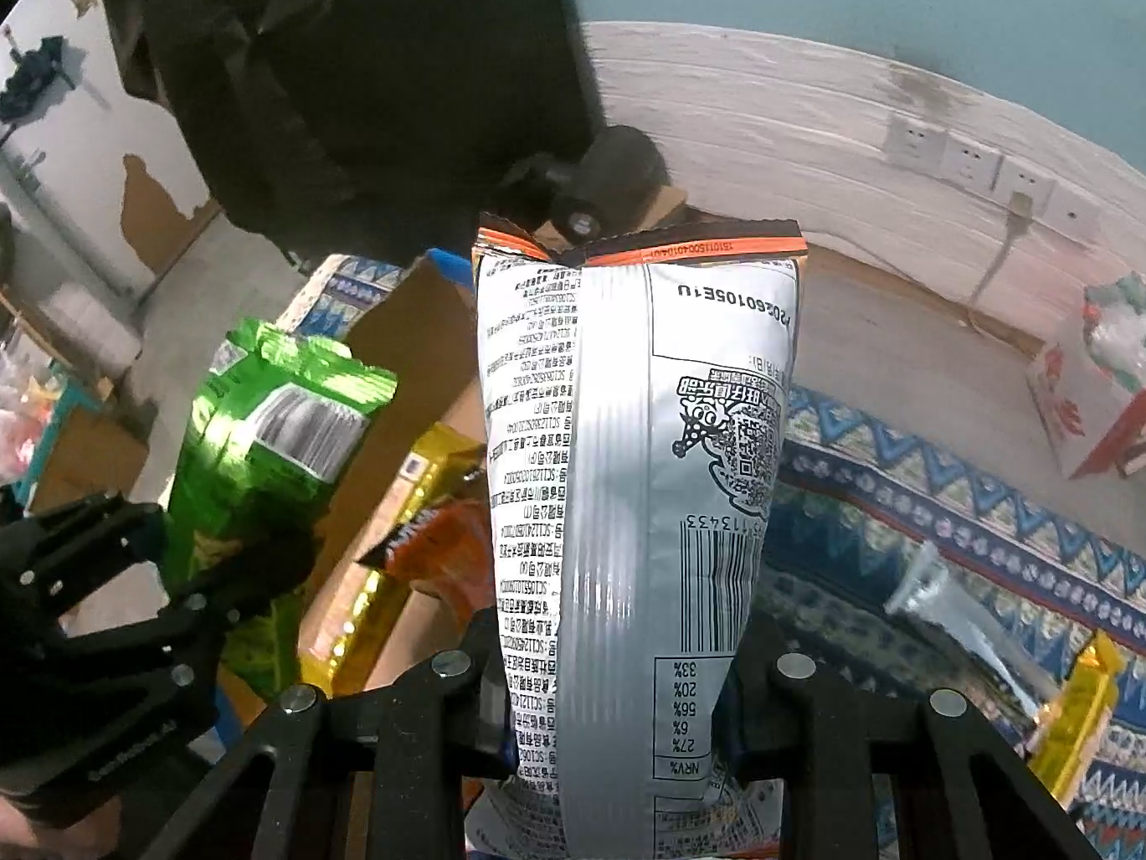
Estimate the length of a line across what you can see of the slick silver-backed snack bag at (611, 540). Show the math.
Actual size ≈ 4.7 cm
Edges: (493, 538), (762, 543)
Size in the image = sqrt((762 - 493)^2 + (543 - 538)^2) = 269 px
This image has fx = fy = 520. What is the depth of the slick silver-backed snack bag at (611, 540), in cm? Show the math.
Distance from the camera = focal length * actual size / size in the image = 520 * 4.7 / 269 = 9.1 cm
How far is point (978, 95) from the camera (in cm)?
41.2
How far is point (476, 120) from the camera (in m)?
0.579
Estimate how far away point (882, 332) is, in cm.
72.9
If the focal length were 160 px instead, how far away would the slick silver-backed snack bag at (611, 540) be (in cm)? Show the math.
Distance from the camera = focal length * actual size / size in the image = 160 * 4.7 / 269 = 2.8 cm
